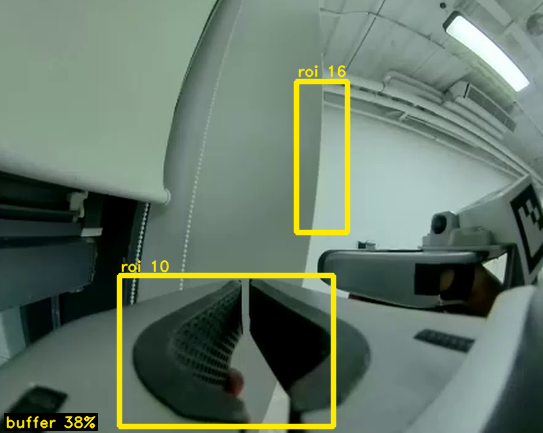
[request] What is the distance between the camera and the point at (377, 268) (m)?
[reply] About 0.110 m
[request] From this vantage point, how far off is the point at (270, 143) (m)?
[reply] About 0.248 m
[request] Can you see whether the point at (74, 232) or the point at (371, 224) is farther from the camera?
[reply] The point at (371, 224)
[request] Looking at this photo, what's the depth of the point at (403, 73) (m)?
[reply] About 1.396 m
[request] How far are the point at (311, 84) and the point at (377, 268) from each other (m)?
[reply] About 0.282 m
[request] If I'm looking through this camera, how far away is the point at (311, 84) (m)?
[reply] About 0.255 m
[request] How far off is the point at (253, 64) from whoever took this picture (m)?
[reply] About 0.247 m
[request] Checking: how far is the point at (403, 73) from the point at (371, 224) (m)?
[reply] About 1.592 m
